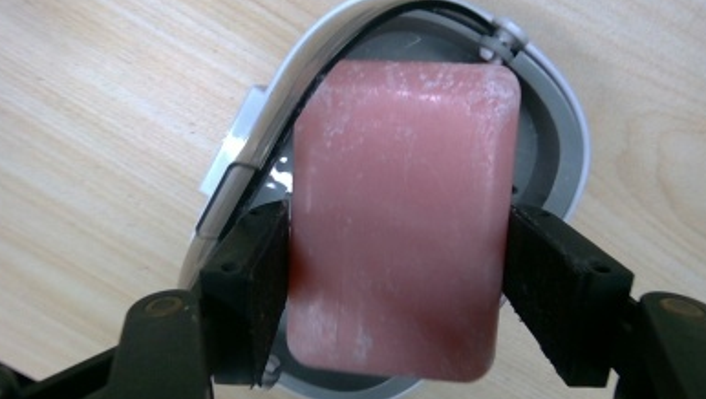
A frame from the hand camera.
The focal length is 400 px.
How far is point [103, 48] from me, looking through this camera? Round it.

The camera sees point [103, 48] at a depth of 16 centimeters.

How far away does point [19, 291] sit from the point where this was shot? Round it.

Point [19, 291] lies at roughly 20 centimeters from the camera.

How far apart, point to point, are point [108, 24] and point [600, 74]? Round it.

The Euclidean distance from point [108, 24] to point [600, 74] measures 19 centimeters.

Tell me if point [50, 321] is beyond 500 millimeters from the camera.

No

